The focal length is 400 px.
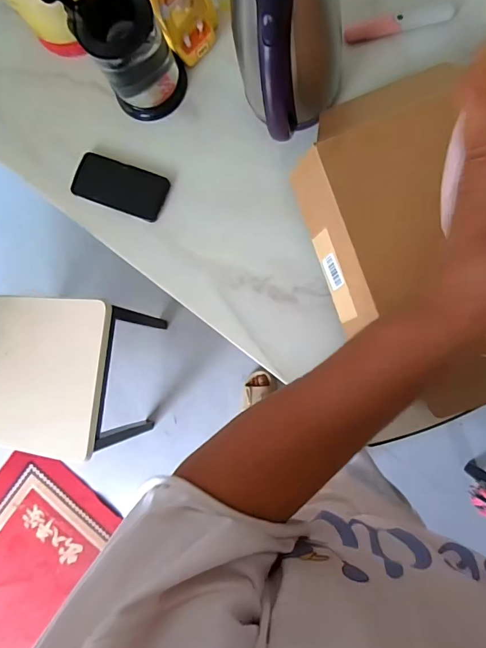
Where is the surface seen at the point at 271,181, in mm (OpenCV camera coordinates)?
(49, -232, 665)

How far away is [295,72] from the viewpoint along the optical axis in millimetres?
558

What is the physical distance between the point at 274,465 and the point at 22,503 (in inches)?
63.08

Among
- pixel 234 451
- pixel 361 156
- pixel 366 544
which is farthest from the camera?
pixel 361 156

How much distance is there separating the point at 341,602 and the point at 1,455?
6.111 feet

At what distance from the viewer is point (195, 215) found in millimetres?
690

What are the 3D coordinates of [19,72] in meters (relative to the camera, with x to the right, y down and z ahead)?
(-0.404, -0.459, 0.785)

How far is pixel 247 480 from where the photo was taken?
0.27 metres

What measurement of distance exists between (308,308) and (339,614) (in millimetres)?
463

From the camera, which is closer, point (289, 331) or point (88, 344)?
point (289, 331)

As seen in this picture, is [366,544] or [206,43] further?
[206,43]

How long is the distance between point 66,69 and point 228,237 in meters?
0.44

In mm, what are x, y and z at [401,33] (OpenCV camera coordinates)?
(258, -466, 642)

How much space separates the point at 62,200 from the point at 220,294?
1.058 feet

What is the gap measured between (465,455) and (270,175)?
112.4 centimetres

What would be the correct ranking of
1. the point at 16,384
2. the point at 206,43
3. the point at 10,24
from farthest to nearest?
the point at 16,384
the point at 10,24
the point at 206,43

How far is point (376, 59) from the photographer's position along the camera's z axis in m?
0.67

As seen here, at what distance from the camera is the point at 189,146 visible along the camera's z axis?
2.302 ft

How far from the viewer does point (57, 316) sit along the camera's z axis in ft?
4.00

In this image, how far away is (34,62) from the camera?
78.0cm

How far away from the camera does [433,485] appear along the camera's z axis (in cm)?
129.2

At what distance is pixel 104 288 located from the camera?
63.90 inches

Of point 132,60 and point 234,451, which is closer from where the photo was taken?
point 234,451
